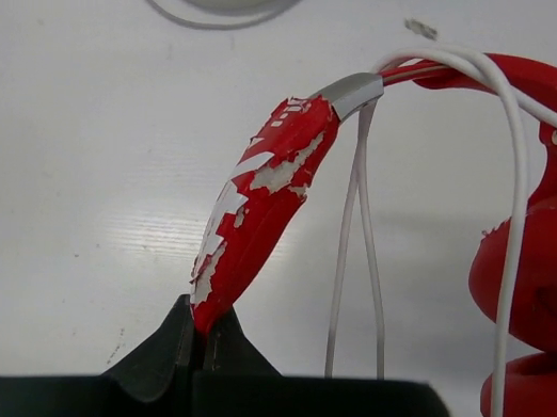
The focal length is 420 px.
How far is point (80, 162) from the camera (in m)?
0.435
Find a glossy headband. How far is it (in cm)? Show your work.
Position in the image: (260, 207)
Edge pixels: (191, 297), (341, 80)
Apparent span = sqrt((341 - 191)^2 + (297 - 80)^2) = 264 px
True span ≈ 6.9 cm
Distance = focal length * true span / apparent span = 420 * 6.9 / 264 = 11.0 cm
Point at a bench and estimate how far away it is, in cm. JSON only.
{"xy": [43, 212], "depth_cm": 44.1}
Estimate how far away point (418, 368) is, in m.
0.373
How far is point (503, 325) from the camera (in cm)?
15.4
